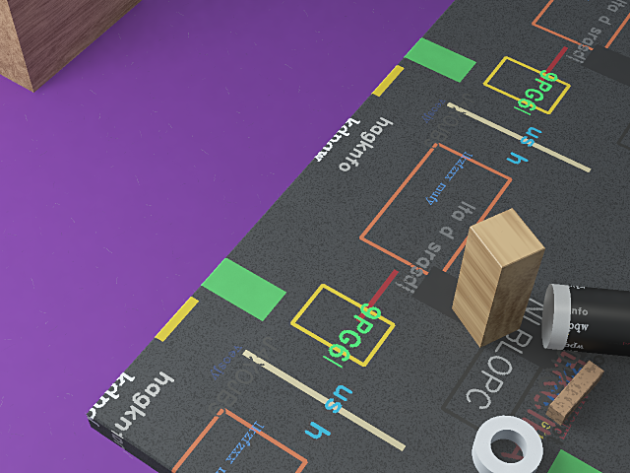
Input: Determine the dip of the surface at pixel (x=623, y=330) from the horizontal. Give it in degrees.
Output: Approx. 46°.
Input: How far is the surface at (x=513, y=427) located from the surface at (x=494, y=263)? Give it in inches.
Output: Approx. 5.9 inches.
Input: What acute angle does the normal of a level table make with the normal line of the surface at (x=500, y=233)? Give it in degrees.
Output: Approx. 0°.
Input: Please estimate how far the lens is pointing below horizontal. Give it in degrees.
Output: Approx. 53°.
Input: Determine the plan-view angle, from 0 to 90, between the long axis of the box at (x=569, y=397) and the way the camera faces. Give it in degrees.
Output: Approx. 42°.
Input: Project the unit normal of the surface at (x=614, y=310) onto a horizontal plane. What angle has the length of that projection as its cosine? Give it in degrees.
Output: Approx. 77°.
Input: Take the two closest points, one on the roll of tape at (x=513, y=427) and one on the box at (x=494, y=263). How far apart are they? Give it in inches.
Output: Approx. 3.2 inches.
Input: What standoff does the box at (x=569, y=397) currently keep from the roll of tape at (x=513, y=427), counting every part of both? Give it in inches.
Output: Approx. 1.1 inches.
